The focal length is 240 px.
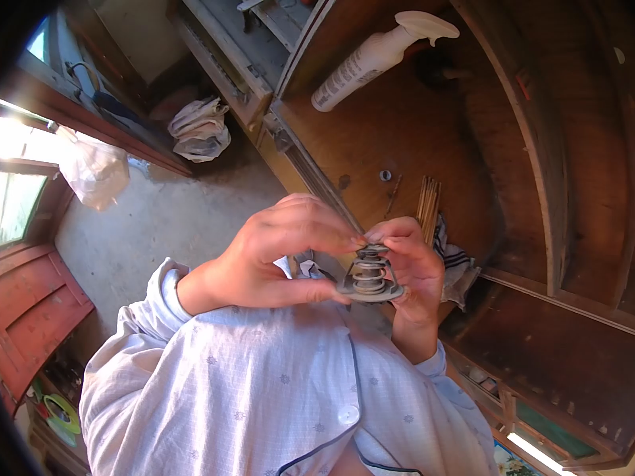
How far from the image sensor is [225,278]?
0.187 meters

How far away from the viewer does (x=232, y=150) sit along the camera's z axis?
126.0 cm

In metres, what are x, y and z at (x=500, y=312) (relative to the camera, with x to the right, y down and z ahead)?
(0.605, 0.246, 0.615)

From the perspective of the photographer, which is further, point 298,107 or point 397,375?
point 298,107

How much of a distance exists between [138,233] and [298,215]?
1.389 metres

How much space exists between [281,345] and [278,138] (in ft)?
2.007

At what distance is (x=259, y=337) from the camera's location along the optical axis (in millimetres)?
191

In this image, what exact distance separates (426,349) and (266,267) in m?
0.243

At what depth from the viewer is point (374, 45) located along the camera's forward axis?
0.243m

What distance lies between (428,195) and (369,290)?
517 millimetres

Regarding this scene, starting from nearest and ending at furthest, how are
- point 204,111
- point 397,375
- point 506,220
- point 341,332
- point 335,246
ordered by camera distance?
point 335,246 → point 397,375 → point 341,332 → point 506,220 → point 204,111

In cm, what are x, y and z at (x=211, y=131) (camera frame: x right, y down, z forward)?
(-47.8, -47.0, 93.4)

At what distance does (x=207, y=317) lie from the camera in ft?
0.718

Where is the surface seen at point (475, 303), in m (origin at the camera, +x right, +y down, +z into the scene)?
(0.563, 0.235, 0.721)

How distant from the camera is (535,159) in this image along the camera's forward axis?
298 millimetres

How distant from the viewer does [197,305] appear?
21.2cm

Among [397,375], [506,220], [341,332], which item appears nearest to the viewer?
[397,375]

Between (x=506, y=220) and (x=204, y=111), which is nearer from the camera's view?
(x=506, y=220)

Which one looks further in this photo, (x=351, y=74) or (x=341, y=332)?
(x=351, y=74)

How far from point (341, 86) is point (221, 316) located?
388 mm

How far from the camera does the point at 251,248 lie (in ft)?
0.540

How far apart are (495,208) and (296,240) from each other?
2.855 feet

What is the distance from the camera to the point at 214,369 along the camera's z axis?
0.511ft
